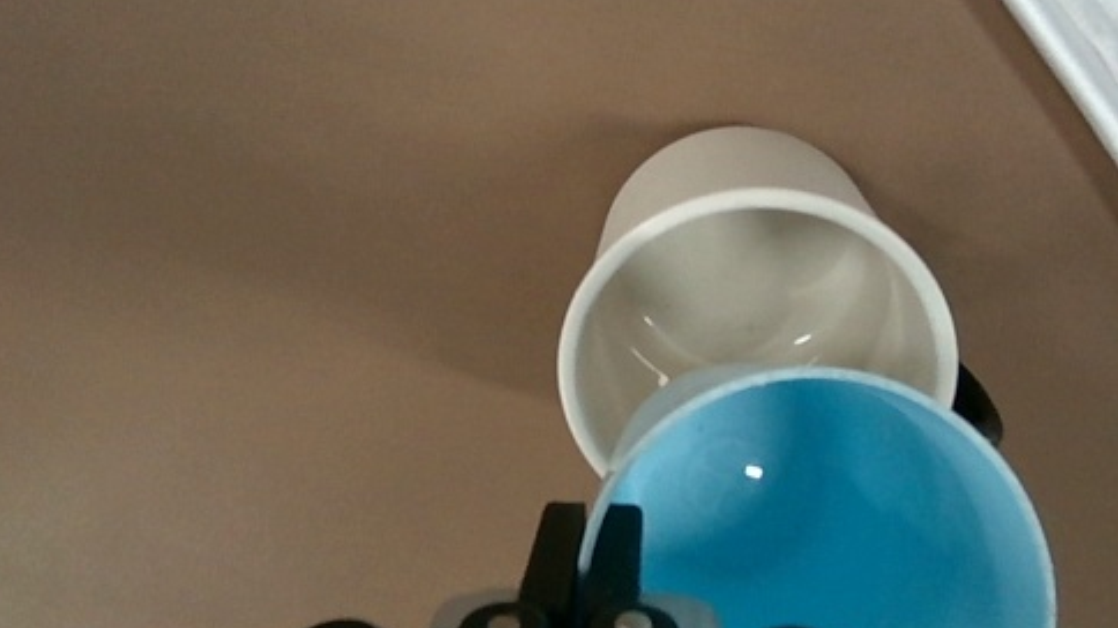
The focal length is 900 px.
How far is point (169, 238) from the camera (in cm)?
29.7
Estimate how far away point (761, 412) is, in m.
0.211
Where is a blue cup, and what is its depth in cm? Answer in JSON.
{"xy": [828, 499], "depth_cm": 20.2}
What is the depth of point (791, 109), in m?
0.275
